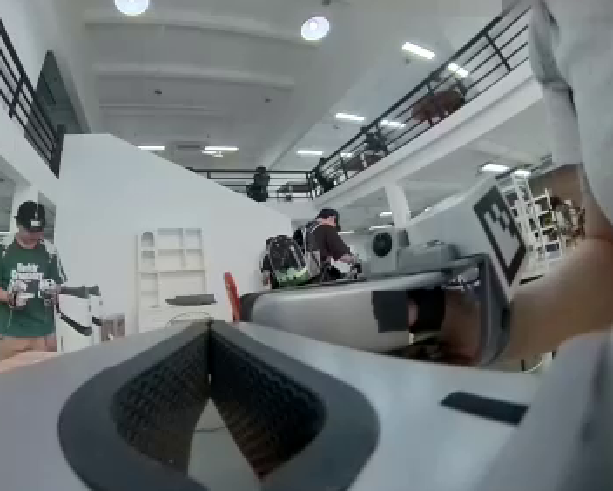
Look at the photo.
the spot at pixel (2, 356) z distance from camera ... 2.7ft
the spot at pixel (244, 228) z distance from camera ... 13.3ft
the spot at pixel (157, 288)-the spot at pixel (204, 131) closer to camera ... the spot at pixel (157, 288)
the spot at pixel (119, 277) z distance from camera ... 9.6ft
